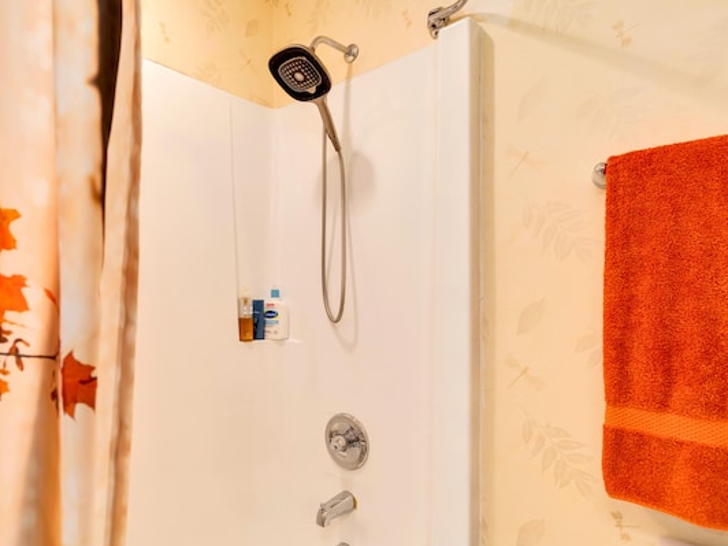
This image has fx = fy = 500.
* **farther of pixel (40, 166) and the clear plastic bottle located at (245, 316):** the clear plastic bottle located at (245, 316)
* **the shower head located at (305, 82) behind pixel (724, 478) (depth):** 48 centimeters
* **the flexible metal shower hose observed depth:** 154 centimeters
